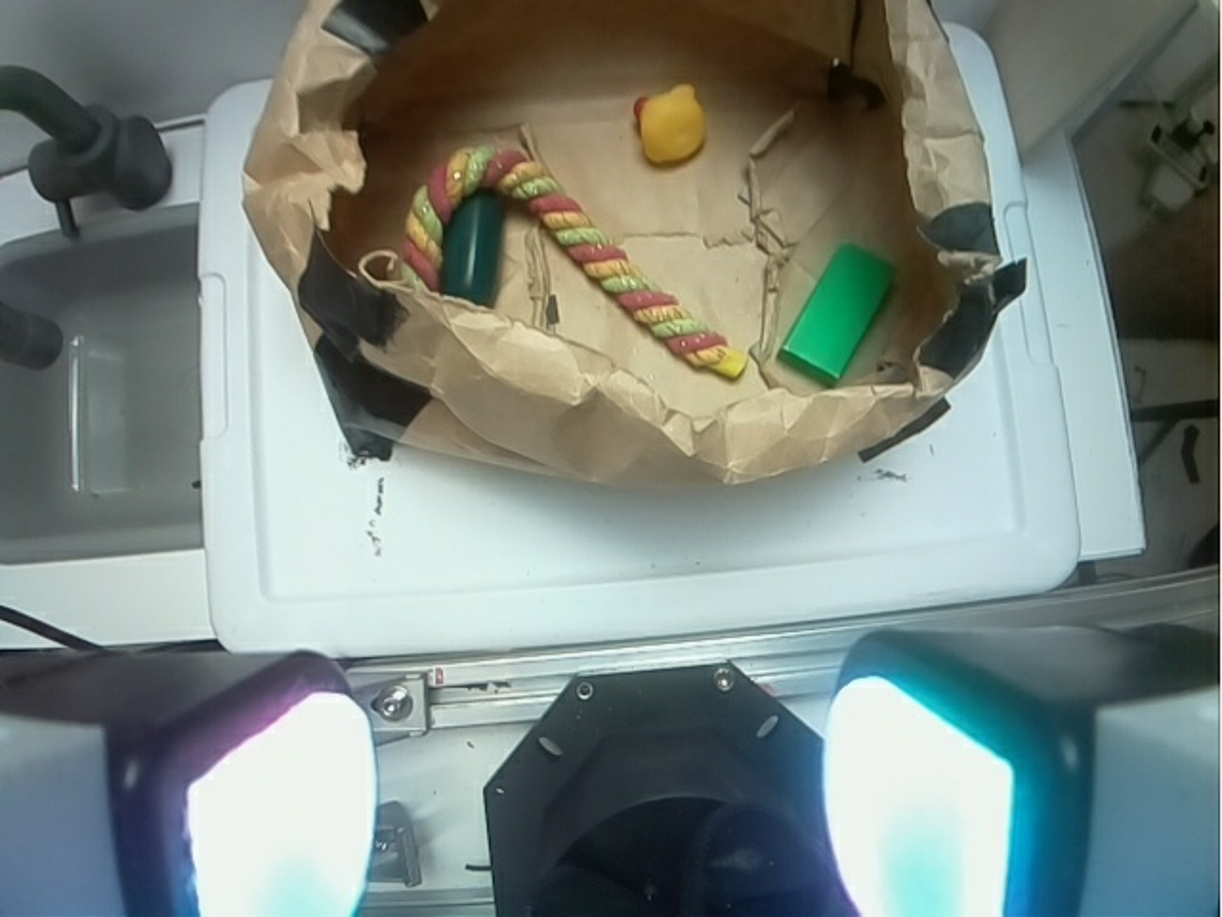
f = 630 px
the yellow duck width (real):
3 centimeters
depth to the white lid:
29 centimeters
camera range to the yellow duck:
28 centimeters
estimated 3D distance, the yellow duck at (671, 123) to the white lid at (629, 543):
19 centimeters
